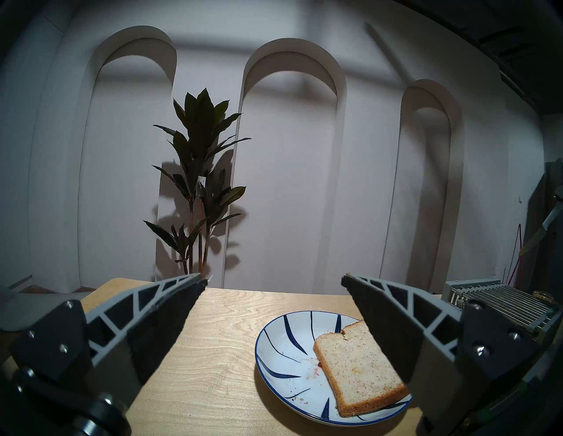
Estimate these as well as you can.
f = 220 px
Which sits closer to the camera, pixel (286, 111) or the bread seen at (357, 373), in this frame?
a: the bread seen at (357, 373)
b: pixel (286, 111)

a

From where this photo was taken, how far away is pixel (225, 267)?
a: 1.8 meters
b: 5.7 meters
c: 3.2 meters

a

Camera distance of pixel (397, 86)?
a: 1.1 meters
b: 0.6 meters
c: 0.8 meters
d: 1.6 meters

d

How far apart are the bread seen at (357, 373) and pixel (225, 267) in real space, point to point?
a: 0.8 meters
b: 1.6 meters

b

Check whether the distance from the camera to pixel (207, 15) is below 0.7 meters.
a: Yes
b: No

b

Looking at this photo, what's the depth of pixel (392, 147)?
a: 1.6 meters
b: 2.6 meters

a

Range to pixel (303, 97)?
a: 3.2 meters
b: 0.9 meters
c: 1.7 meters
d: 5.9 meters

c

